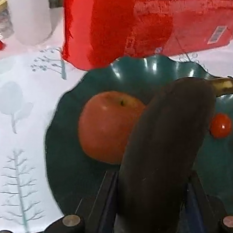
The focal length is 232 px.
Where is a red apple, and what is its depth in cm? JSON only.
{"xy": [108, 126], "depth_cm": 18.8}
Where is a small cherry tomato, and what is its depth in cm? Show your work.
Pixel: (220, 126)
Edges: (220, 113), (220, 139)
Size in pixels = 139 - 113 = 26 px
Actual size ≈ 2.9 cm
Depth = focal length × actual size / size in pixels = 232 × 2.9 / 26 = 25.9 cm
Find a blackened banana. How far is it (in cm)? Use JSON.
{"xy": [164, 165], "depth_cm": 10.2}
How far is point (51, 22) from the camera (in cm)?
31.6
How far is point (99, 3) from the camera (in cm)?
19.9
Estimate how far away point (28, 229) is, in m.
0.178
